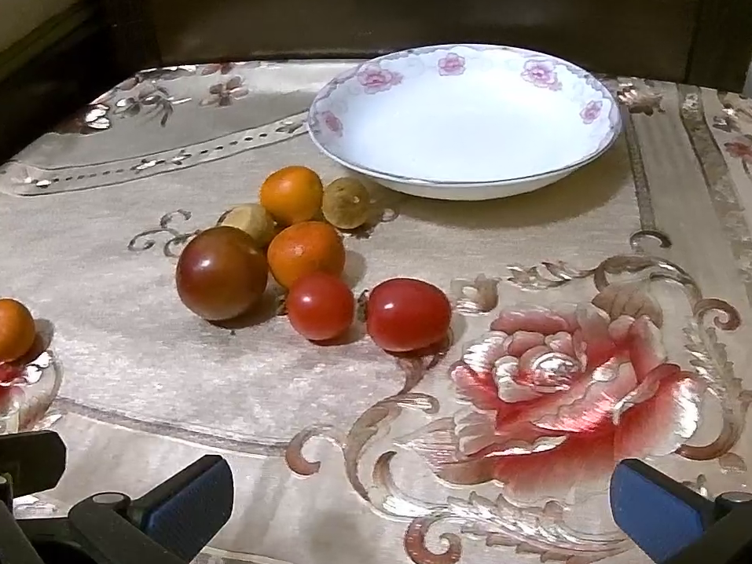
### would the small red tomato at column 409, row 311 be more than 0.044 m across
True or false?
False.

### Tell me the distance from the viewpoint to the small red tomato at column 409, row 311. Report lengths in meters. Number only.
0.224

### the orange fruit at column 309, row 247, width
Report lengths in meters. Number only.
0.034

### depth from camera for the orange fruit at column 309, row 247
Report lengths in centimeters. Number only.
24.6

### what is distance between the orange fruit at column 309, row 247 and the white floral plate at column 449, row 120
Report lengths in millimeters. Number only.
157

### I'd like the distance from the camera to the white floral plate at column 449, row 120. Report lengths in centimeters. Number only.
35.3

